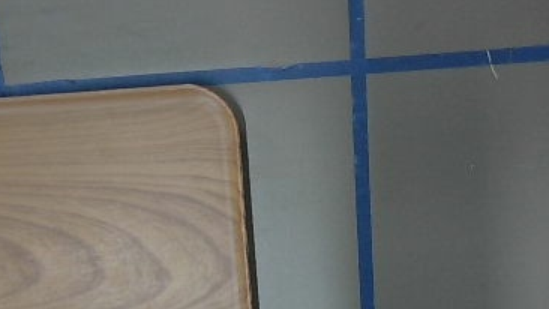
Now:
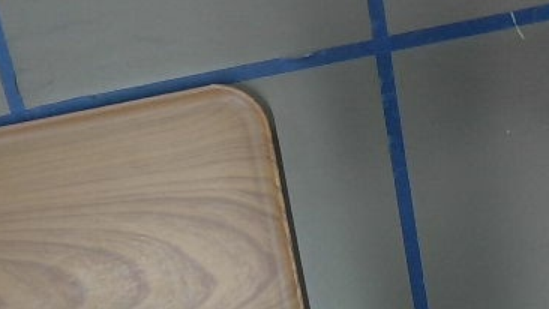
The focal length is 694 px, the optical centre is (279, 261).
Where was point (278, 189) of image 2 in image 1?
[240, 194]
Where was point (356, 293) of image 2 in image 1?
[306, 305]
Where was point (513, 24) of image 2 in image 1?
[488, 63]
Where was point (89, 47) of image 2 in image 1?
[74, 33]
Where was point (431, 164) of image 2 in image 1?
[393, 188]
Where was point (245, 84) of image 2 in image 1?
[220, 88]
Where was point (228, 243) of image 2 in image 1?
[187, 241]
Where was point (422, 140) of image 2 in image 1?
[387, 164]
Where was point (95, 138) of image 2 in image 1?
[69, 122]
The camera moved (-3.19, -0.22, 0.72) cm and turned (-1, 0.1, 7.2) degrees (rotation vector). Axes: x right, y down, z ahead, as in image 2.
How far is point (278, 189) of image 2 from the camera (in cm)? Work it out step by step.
Same point in image 1: (240, 194)
Lens distortion: small
Corrected for the turn = (240, 194) rotated by (1, -0.1, -7.2) degrees = (230, 187)
Parallax in x = 230 - 278 = -48 px
Pixels from centre = 230 - 279 = -49 px
Depth = (focal length * move right - pixels from centre * move ahead) / parallax = (694 * (-3.19) - (-49) * 0.72) / (-48) = (-2213.86 - (-35.28)) / (-48) = -2178.58 / (-48) = 45.4 cm
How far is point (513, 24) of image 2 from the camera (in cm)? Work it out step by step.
Same point in image 1: (488, 63)
Lens distortion: small
Corrected for the turn = (488, 63) rotated by (1, -0.1, -7.2) degrees = (460, 25)
Parallax in x = 460 - 513 = -53 px
Pixels from centre = 460 - 279 = 181 px
Depth = (focal length * move right - pixels from centre * move ahead) / parallax = (694 * (-3.19) - 181 * 0.72) / (-53) = (-2213.86 - 130.32) / (-53) = -2344.18 / (-53) = 44.2 cm
